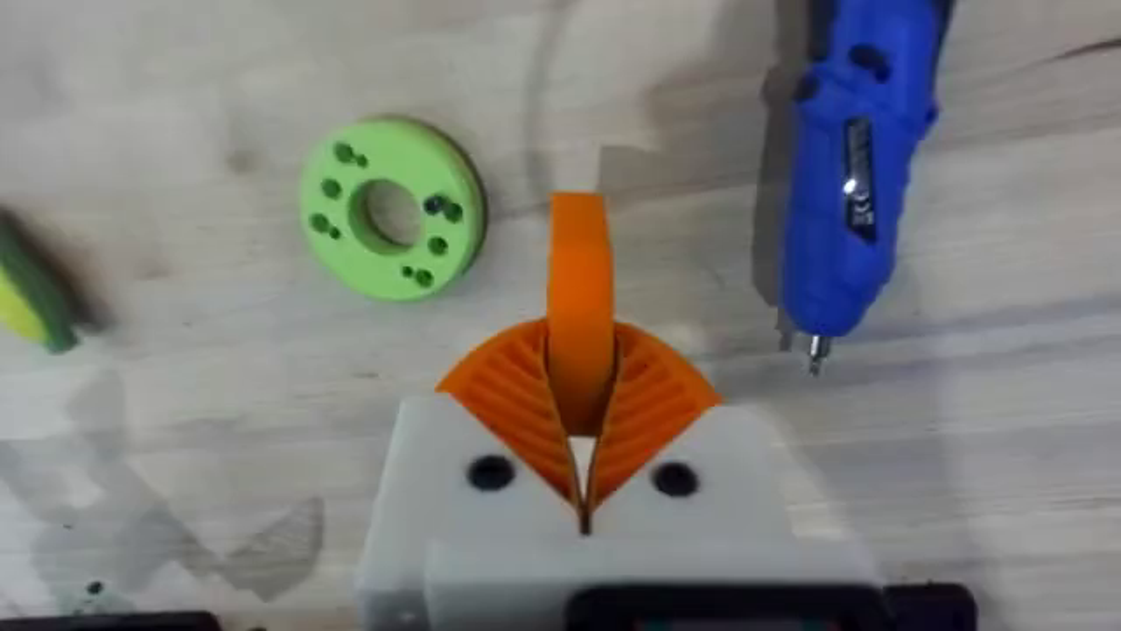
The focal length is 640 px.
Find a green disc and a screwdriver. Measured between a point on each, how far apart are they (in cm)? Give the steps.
Green disc: at (391, 149), depth ≈ 29.8 cm
Screwdriver: at (866, 86), depth ≈ 24.3 cm
Offset across the image ≈ 19.6 cm
Depth offset = 29.8 - 24.3 = 5.5 cm
Total distance = √(offset across the image² + depth offset²) = √(19.6² + 5.5²) = 20.4 cm
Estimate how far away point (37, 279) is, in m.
0.356
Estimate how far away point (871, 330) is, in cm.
32.0
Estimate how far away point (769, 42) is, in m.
0.278
